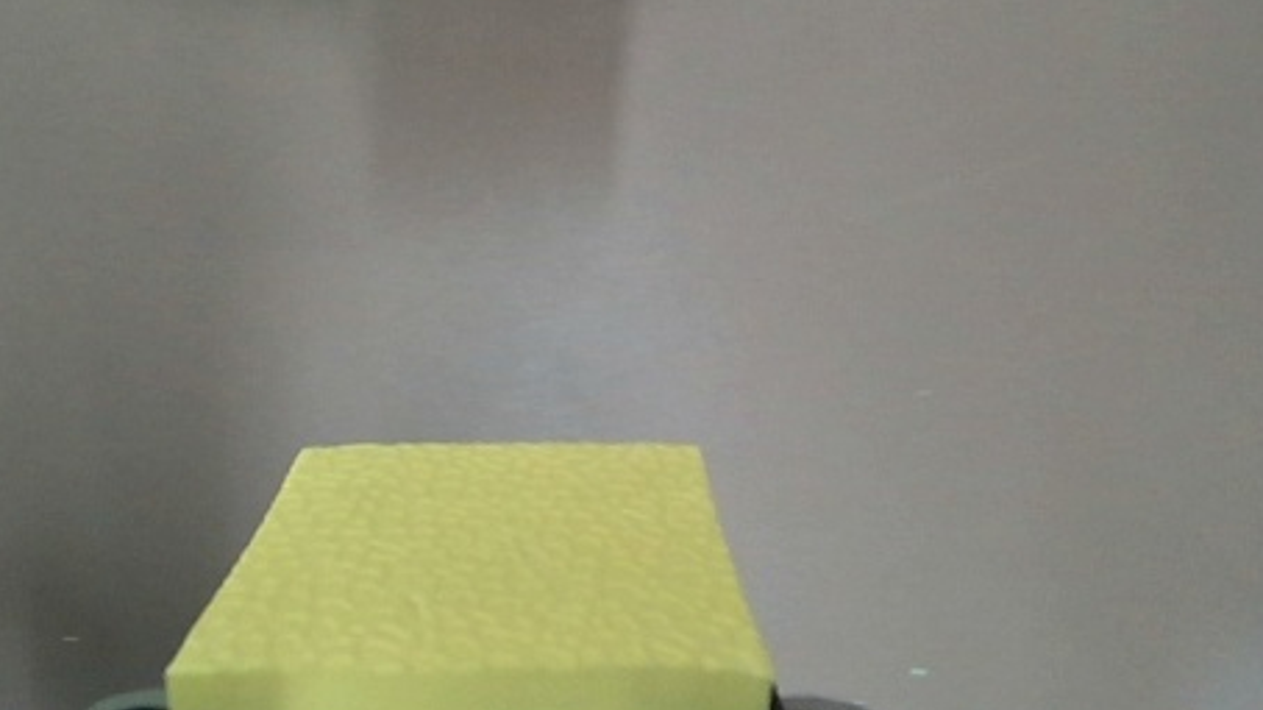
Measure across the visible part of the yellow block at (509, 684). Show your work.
Actual size ≈ 6.1 cm
Edge pixels: (168, 684), (769, 684)
Size in the image = 769 - 168 = 601 px
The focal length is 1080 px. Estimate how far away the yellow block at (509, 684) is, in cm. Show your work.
Distance from the camera = focal length · actual size / size in the image = 1080 · 6.1 / 601 = 11.0 cm
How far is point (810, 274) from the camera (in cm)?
29.9
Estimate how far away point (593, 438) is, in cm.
31.5
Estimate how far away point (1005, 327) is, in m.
0.31
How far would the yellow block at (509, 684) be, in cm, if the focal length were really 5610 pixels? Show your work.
Distance from the camera = focal length · actual size / size in the image = 5610 · 6.1 / 601 = 56.9 cm
